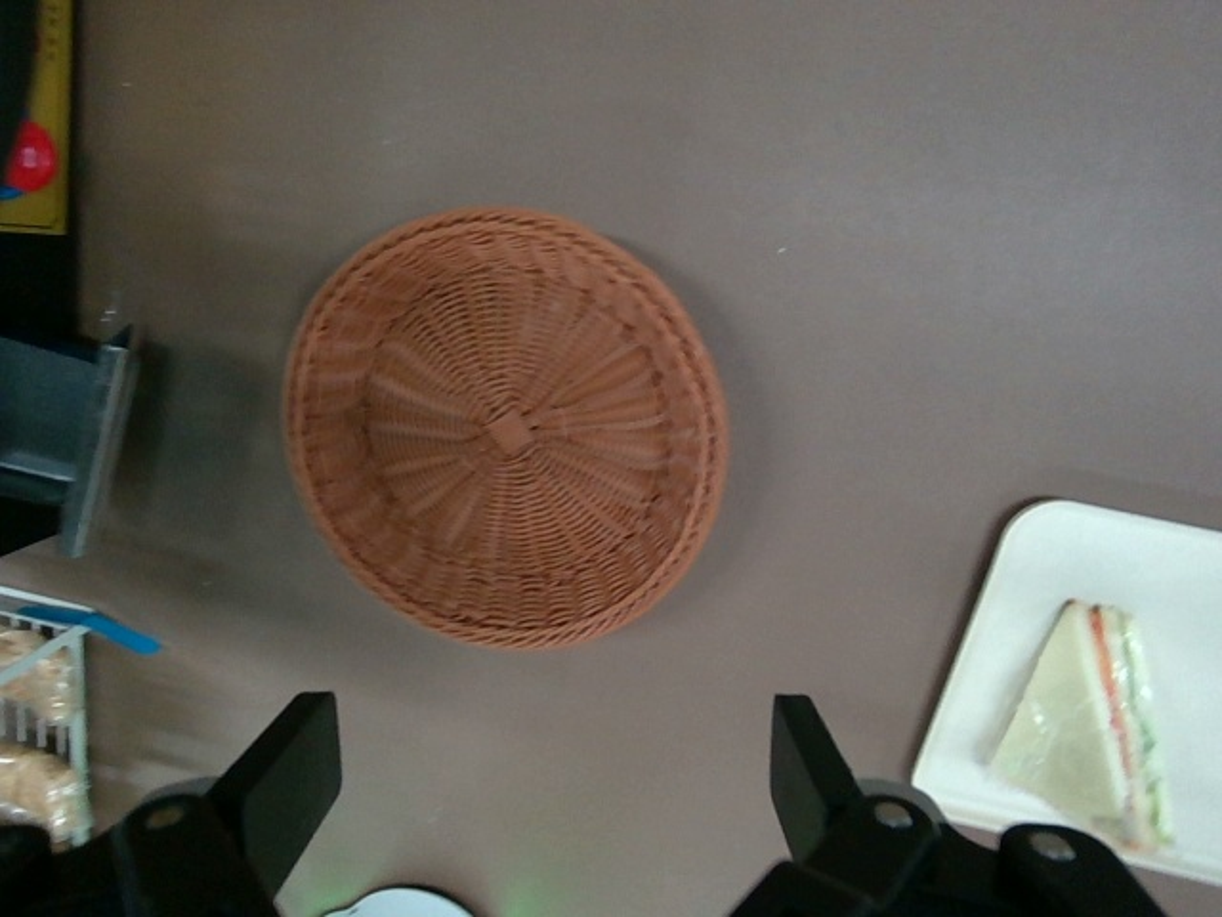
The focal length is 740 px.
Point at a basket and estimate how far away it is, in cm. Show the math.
Pixel: (506, 405)
Edges: (287, 427), (726, 427)
Span in pixels = 726 - 287 = 439 px
Real span ~ 28.9 cm
Depth = focal length * real span / span in pixels = 740 * 28.9 / 439 = 48.7 cm
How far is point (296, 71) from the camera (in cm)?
47.6
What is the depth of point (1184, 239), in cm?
43.6
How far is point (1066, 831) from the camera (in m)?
0.098
